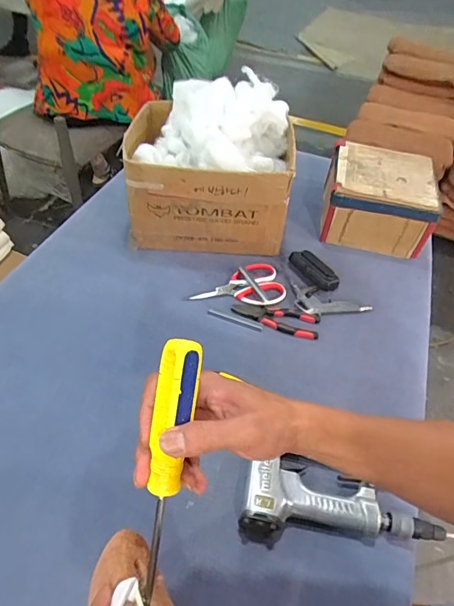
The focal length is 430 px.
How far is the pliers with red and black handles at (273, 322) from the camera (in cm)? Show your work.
Endpoints: (233, 304), (317, 338)
Actual span ~ 16.1 cm
Span in pixels = sqrt((317 - 233)**2 + (338 - 304)**2) = 91 px
Depth = focal length * actual span / span in pixels = 430 * 16.1 / 91 = 76.1 cm
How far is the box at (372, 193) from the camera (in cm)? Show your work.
Endpoints: (323, 190), (440, 212)
Actual span ~ 25.5 cm
Span in pixels = sqrt((440 - 323)**2 + (212 - 190)**2) = 119 px
Depth = focal length * actual span / span in pixels = 430 * 25.5 / 119 = 92.1 cm
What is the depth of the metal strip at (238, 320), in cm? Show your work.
Endpoints: (207, 310), (262, 328)
Actual span ~ 10.2 cm
Span in pixels = sqrt((262 - 207)**2 + (328 - 310)**2) = 58 px
Depth = focal length * actual span / span in pixels = 430 * 10.2 / 58 = 75.6 cm
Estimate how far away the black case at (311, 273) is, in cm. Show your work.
Endpoints: (291, 252), (334, 290)
Actual span ~ 11.3 cm
Span in pixels = sqrt((334 - 291)**2 + (290 - 252)**2) = 57 px
Depth = focal length * actual span / span in pixels = 430 * 11.3 / 57 = 85.2 cm
